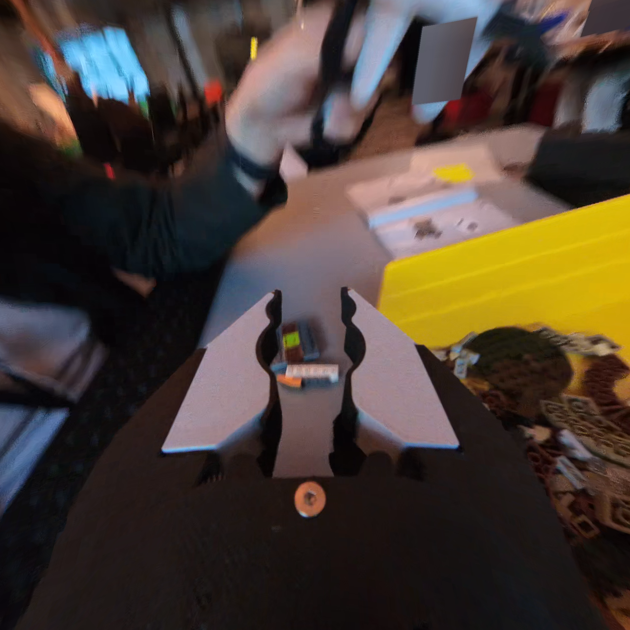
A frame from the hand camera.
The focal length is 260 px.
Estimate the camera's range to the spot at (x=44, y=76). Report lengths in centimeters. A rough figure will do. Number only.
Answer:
424
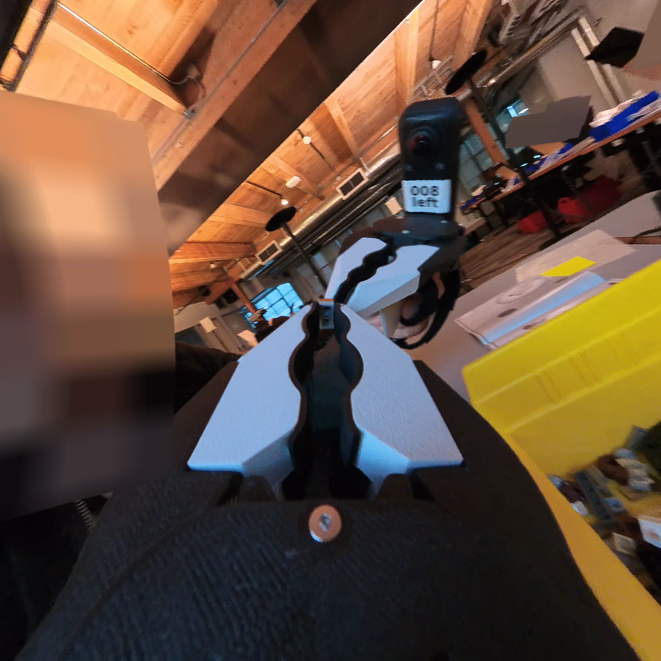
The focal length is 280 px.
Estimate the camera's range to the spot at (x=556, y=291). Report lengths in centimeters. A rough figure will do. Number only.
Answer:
42
